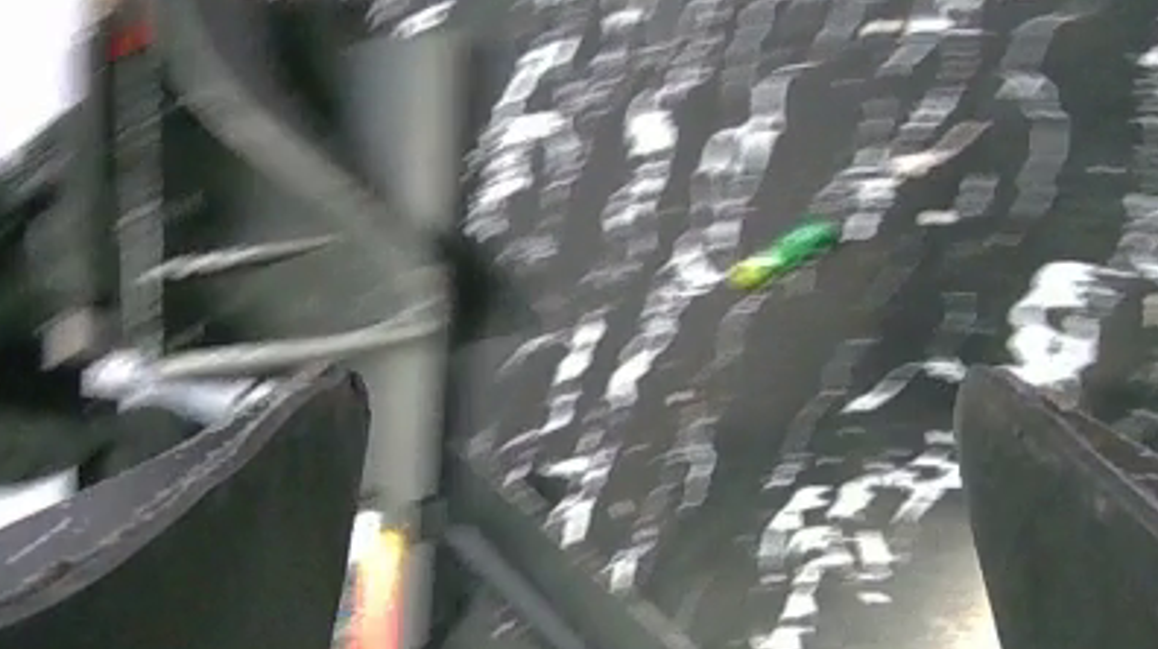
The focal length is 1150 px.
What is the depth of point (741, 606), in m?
0.441
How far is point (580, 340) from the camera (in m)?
0.530
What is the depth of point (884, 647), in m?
0.401
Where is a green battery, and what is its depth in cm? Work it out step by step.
Location: (808, 241)
Opposite edges: (733, 279), (837, 227)
Size in pixels = √((837 - 733)² + (279 - 227)²) = 116 px
Real size ≈ 4.8 cm
Distance = focal length × real size / size in pixels = 1150 × 4.8 / 116 = 47.6 cm
